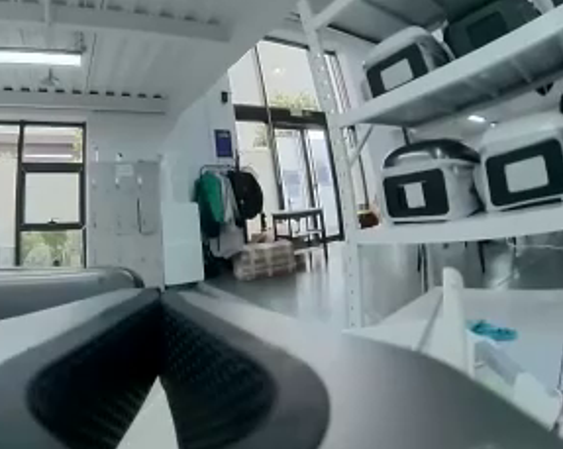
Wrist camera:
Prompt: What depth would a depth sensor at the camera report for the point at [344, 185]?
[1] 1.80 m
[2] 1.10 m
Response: 2

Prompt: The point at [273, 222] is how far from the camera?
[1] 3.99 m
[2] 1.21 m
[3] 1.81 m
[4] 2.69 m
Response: 1

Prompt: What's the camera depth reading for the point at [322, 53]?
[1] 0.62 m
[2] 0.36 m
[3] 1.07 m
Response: 3

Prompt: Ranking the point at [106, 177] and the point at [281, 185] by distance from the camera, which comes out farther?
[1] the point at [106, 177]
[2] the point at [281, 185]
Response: 2

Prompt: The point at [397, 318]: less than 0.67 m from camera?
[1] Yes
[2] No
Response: 2

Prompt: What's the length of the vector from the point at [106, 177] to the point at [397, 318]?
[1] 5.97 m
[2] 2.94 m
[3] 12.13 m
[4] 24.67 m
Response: 2

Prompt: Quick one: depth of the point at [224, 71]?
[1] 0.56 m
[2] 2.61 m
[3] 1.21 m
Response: 2

